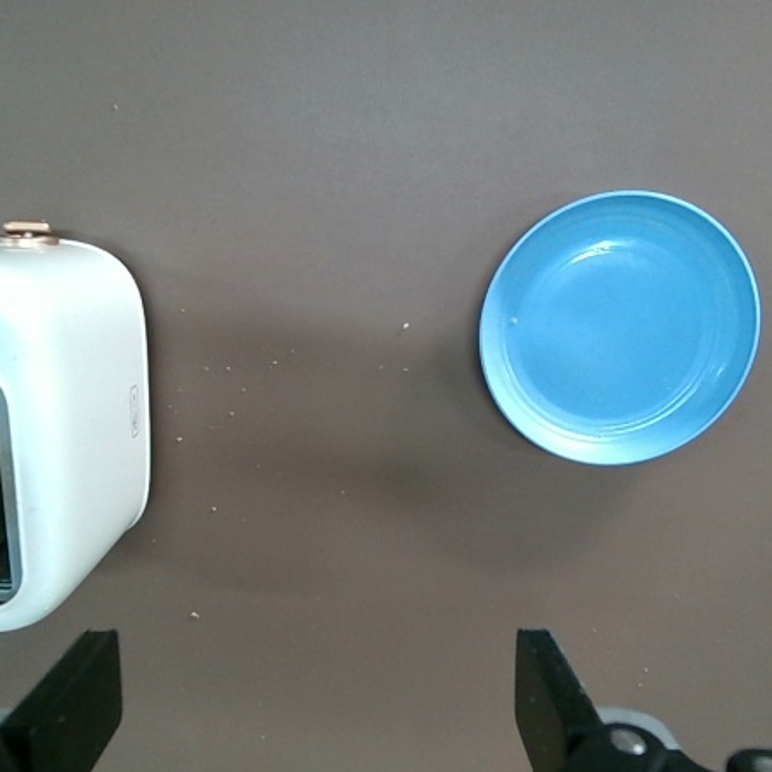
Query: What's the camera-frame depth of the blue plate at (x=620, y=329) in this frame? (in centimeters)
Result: about 49.5 cm
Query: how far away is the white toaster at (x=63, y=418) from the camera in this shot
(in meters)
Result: about 0.374 m
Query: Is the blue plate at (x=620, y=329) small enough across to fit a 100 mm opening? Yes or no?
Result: no
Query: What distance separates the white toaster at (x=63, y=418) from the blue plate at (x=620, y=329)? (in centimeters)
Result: about 38.3 cm
